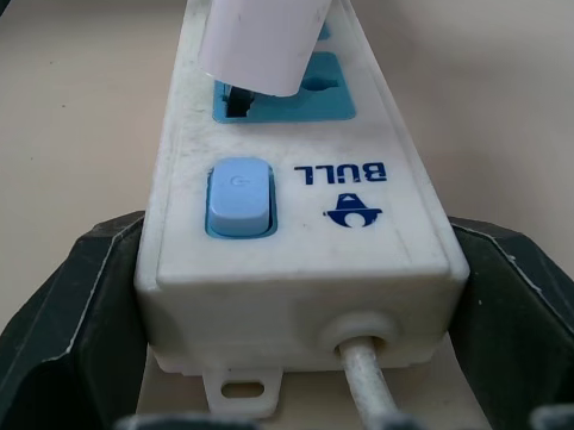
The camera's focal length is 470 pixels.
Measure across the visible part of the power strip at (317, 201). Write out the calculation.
Actual size ~ 5.5 cm
Endpoints: (154, 171), (450, 227)
Apparent size = sqrt((450 - 154)**2 + (227 - 171)**2) = 301 px
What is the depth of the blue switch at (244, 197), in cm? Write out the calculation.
Actual size ~ 1.0 cm
Endpoints: (208, 197), (270, 197)
Apparent size = 270 - 208 = 62 px
Depth = focal length * actual size / apparent size = 470 * 1.0 / 62 = 7.6 cm
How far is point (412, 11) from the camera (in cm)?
22.1
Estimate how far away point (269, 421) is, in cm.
9.4
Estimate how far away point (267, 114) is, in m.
0.101
